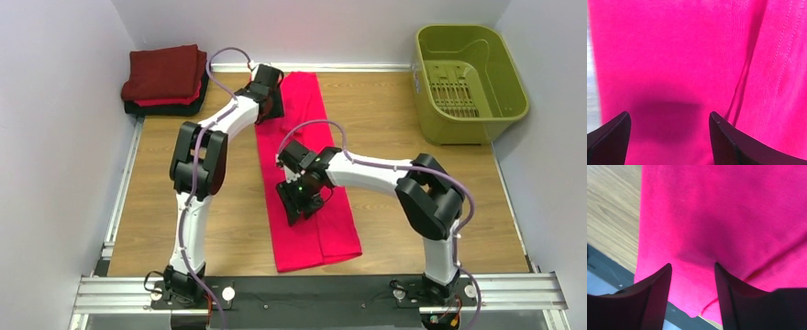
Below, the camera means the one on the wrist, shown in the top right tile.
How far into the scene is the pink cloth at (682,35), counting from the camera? about 16.2cm
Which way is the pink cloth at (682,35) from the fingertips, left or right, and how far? right: 0.9cm
